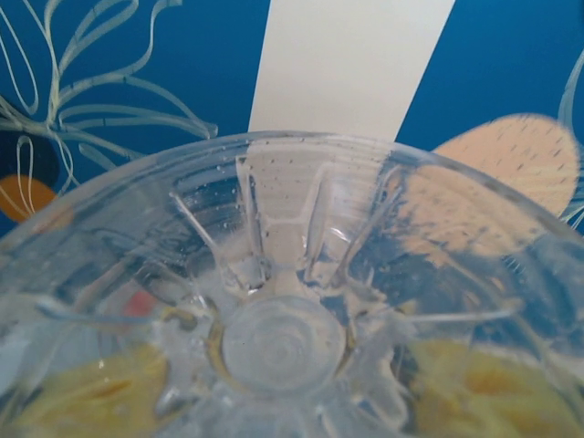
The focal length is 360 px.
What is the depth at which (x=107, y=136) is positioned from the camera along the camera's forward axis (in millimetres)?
294

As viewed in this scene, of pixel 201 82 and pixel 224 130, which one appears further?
pixel 224 130

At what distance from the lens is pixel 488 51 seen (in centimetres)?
26.3

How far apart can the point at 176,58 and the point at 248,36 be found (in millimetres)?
55

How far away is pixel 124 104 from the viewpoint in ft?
0.915

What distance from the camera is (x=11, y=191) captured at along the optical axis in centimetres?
32.3

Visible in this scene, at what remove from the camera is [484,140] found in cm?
30.6

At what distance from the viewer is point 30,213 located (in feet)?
1.107

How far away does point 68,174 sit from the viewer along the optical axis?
0.315 metres

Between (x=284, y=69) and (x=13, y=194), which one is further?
(x=13, y=194)

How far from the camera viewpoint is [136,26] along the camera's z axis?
24.6 centimetres

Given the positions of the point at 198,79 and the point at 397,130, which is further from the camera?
the point at 397,130

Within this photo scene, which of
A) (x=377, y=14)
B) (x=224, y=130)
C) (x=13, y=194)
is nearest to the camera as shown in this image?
(x=377, y=14)

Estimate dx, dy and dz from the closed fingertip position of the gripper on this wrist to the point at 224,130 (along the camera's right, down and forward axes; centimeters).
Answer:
(-5.8, -10.7, 20.1)

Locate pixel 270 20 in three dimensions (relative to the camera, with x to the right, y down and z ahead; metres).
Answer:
(-0.015, -0.137, 0.247)

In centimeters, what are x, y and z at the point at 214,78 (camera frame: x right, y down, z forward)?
(-5.9, -10.5, 26.9)

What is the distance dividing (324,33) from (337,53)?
0.017 meters

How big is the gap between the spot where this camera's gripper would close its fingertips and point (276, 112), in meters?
0.227

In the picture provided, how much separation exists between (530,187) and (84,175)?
0.411m

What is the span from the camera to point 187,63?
0.262 meters

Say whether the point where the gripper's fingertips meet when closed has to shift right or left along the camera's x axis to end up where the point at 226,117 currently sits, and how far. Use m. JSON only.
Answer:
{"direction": "left", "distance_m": 0.054}

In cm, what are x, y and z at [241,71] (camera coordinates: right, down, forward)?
(-3.8, -10.9, 26.7)

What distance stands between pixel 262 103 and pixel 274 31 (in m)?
0.053

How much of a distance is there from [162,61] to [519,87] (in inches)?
10.81

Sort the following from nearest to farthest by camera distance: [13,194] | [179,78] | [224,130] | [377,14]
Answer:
1. [377,14]
2. [179,78]
3. [224,130]
4. [13,194]

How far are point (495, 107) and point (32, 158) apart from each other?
0.390 metres
